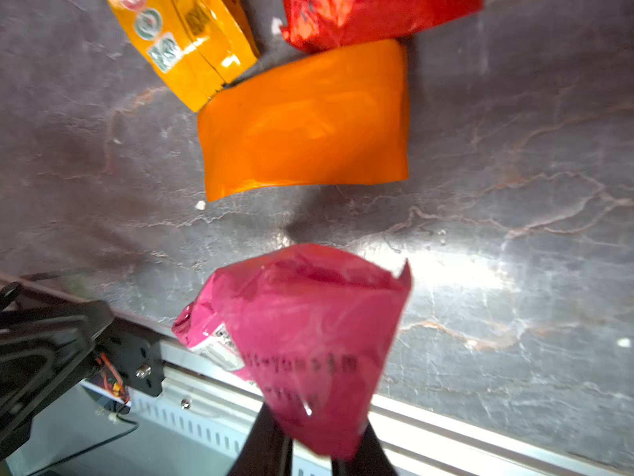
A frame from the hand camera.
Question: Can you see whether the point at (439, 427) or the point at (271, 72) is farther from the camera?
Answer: The point at (439, 427) is more distant.

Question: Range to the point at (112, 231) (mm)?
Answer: 225 mm from the camera.

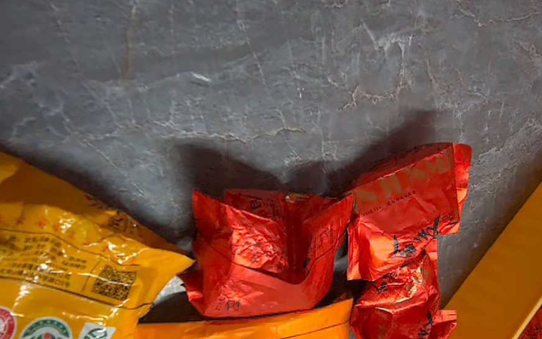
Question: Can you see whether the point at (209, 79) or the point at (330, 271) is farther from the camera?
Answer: The point at (330, 271) is more distant.

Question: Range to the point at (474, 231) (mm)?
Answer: 308 mm from the camera.

